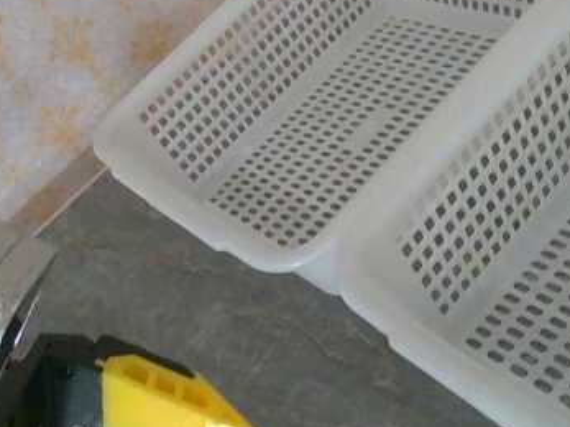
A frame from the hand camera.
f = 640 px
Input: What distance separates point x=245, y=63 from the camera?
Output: 0.579 meters
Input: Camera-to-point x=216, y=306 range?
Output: 0.497 meters
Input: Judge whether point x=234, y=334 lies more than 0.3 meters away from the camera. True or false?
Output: true
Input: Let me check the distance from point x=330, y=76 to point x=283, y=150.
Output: 0.093 meters
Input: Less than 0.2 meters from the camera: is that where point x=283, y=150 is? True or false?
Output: false
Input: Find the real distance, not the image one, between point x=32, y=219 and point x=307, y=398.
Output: 0.436 meters
